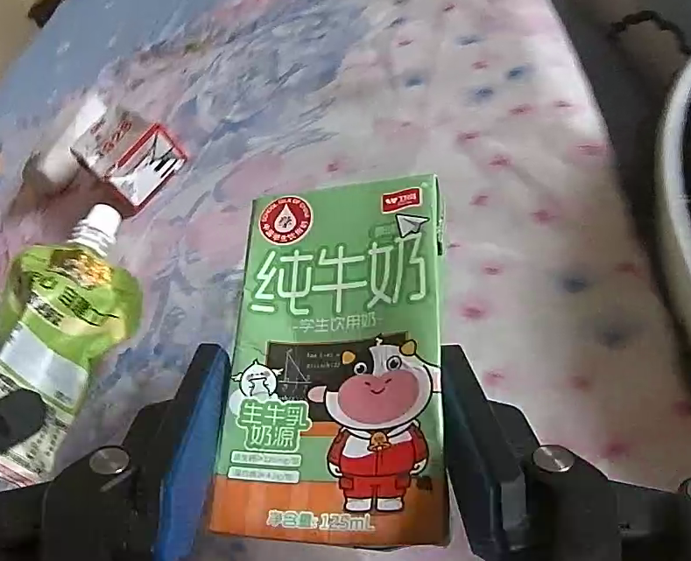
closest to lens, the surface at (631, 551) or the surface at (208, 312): the surface at (631, 551)
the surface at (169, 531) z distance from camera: 72 mm
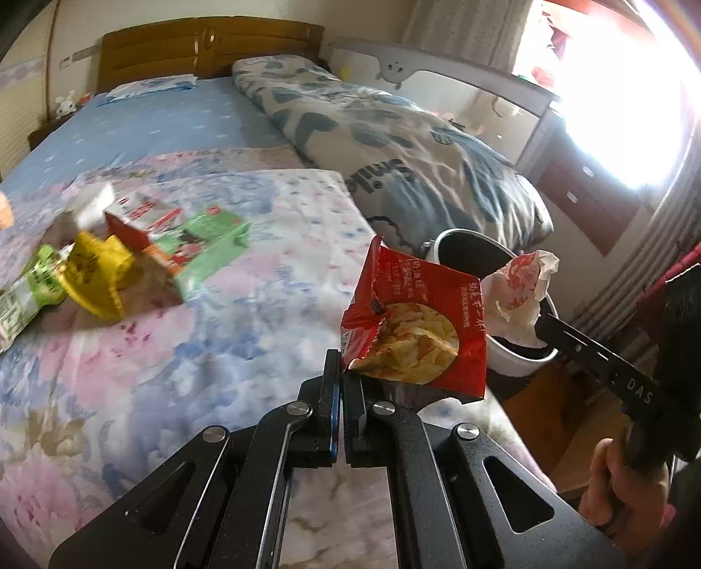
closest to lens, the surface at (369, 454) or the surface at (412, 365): the surface at (369, 454)
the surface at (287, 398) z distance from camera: 161 mm
